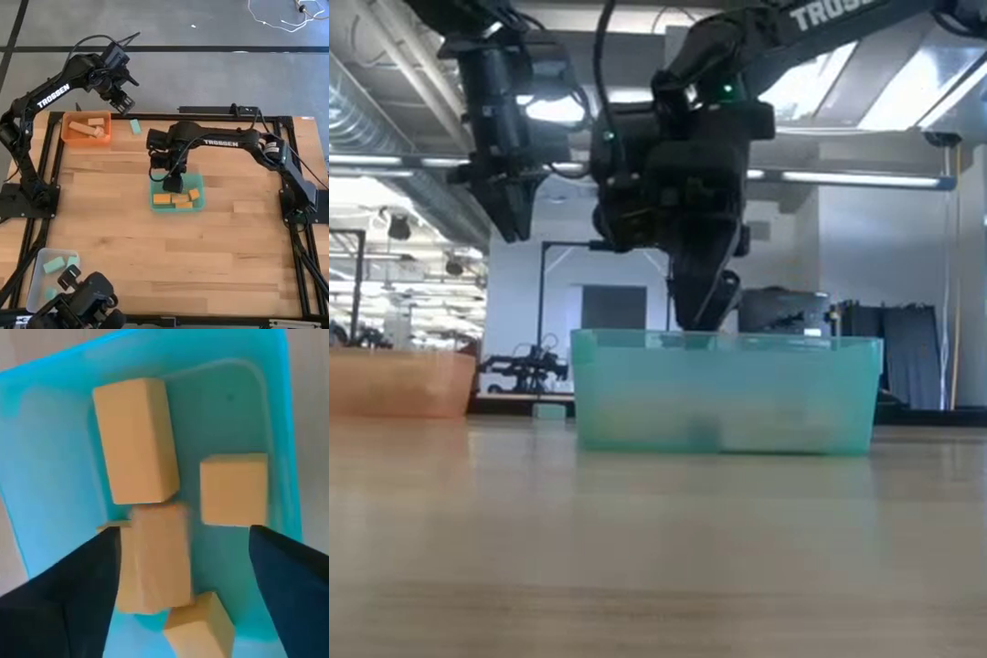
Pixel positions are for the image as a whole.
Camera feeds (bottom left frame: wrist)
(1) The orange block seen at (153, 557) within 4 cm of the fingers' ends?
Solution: nope
